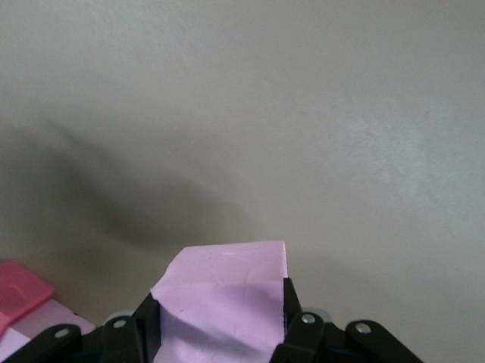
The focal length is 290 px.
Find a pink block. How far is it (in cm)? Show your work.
Pixel: (217, 293)
Opposite edges: (159, 302), (283, 302)
Span in the image = 283 - 159 = 124 px
Actual span: about 5.4 cm
Depth = focal length * actual span / span in the image = 290 * 5.4 / 124 = 12.6 cm
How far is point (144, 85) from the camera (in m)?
0.284
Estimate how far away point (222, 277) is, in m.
0.130
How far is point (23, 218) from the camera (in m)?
0.317
